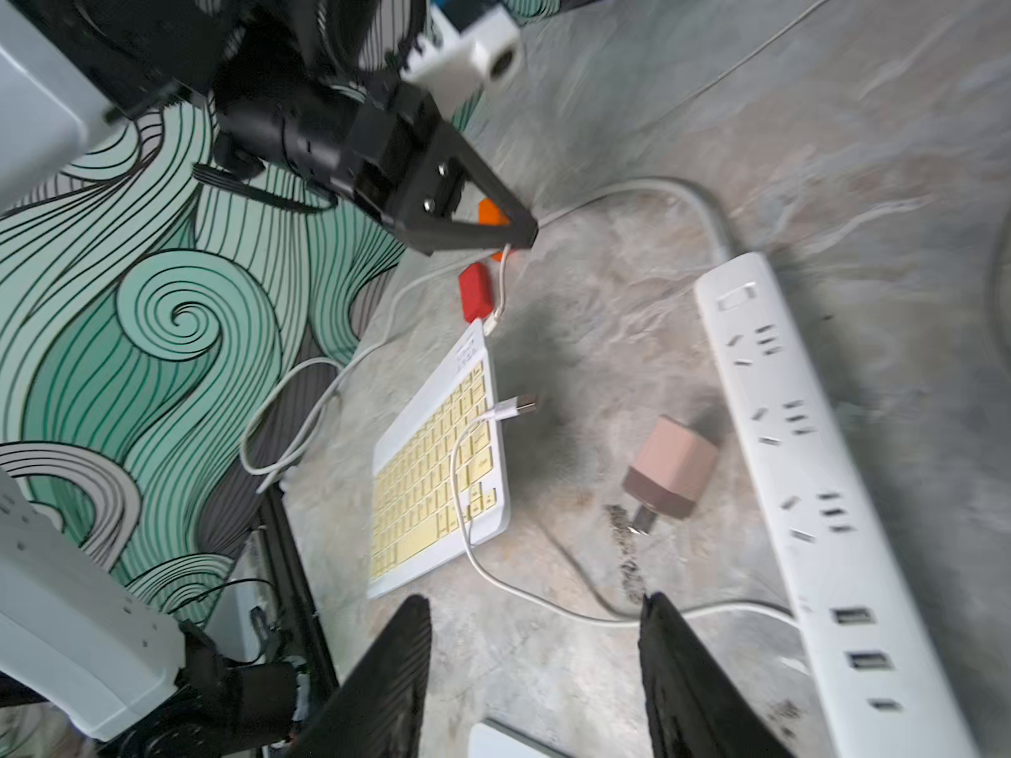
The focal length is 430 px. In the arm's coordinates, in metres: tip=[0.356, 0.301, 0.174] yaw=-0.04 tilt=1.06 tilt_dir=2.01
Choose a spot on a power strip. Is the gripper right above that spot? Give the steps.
Power strip: pixel (892, 712)
Going straight down, the gripper lands at: (741, 600)
Error right in the image ≈ 0.051 m
Error up in the image ≈ -0.032 m
Image right, in the arm's axes = (cos(yaw), sin(yaw)) = (cos(-0.04), sin(-0.04)) = (0.999, -0.040)
Image up, in the arm's axes = (-sin(yaw), cos(yaw)) = (0.040, 0.999)
Move = error right × image right + error up × image up = 0.051 × (0.999, -0.040) + (-0.032) × (0.040, 0.999) = (0.050, -0.034) m
New position = tip + move = (0.356, 0.301) + (0.050, -0.034) = (0.406, 0.267) m
Distance to move = √(0.050² + (-0.034)²) = 0.060 m
Lined up (within 0.02 m)? 0.060 ≥ 0.02, so no
